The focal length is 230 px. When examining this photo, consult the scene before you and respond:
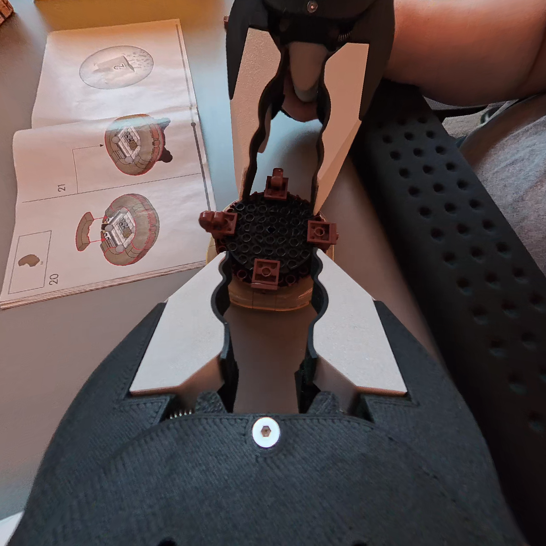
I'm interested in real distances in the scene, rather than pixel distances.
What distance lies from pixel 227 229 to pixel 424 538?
0.483ft

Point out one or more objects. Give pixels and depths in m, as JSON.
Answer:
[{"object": "open instruction booklet", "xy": [118, 177], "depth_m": 0.223}, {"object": "round lego model", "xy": [268, 233], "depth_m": 0.156}]

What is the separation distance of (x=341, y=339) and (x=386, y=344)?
1.4 cm

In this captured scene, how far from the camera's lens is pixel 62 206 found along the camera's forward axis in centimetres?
21.2

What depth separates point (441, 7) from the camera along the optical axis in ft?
0.686

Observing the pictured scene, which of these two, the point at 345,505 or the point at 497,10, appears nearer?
the point at 345,505

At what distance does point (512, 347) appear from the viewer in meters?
0.154

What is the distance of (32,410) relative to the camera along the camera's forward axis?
154mm

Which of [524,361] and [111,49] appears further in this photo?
[111,49]

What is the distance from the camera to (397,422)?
0.055 meters

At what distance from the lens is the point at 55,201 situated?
0.213 metres

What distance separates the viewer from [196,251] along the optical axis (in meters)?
0.199

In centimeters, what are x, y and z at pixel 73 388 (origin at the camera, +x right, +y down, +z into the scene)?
(-13.9, 8.0, 15.9)

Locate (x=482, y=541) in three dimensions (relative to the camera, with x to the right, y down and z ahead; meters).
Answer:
(0.034, 0.044, 0.037)

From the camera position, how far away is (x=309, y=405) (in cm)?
15.8

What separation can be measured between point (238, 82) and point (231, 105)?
1.4 centimetres

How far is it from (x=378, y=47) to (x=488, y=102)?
0.794ft

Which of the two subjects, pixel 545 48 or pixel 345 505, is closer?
pixel 345 505
